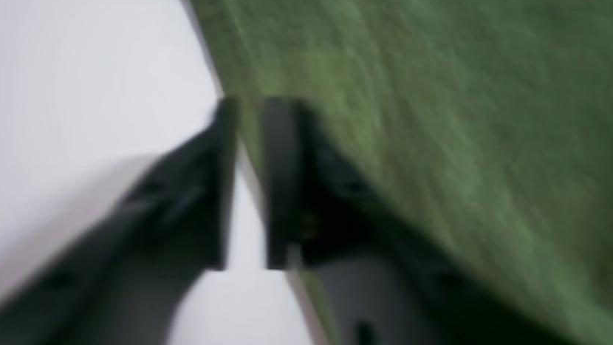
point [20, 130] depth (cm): 15
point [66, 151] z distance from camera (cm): 15
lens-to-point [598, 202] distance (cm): 14
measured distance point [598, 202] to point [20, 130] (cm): 21
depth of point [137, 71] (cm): 14
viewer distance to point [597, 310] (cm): 13
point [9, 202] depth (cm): 15
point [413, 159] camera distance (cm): 13
